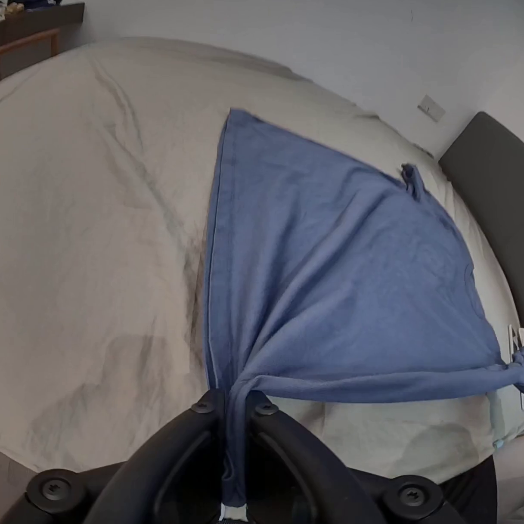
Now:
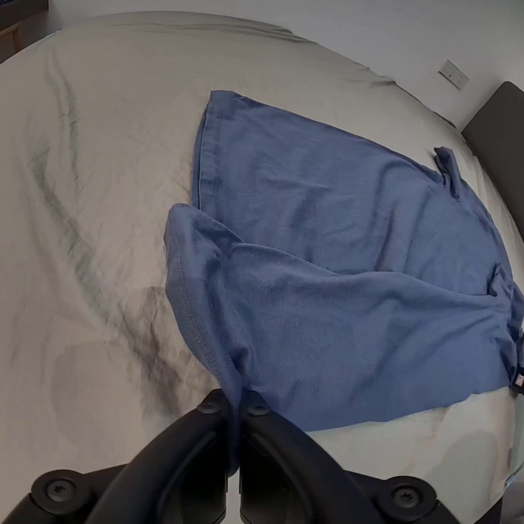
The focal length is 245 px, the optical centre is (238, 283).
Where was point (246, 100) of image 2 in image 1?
[256, 118]
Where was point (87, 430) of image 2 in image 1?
[142, 280]
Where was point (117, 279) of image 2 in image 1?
[176, 197]
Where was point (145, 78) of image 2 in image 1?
[182, 93]
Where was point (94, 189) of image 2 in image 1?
[158, 151]
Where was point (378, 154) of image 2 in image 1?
[352, 162]
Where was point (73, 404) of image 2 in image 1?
[135, 262]
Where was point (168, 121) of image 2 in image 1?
[204, 123]
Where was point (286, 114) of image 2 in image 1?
[284, 130]
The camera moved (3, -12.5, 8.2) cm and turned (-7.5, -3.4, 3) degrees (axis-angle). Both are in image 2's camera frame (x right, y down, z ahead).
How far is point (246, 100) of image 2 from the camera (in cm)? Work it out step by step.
Match in image 1: (256, 118)
Lens distortion: too large to triangulate
Estimated depth ≈ 29.6 cm
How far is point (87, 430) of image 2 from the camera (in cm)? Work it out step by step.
Match in image 1: (142, 280)
Lens distortion: too large to triangulate
Estimated depth ≈ 12.6 cm
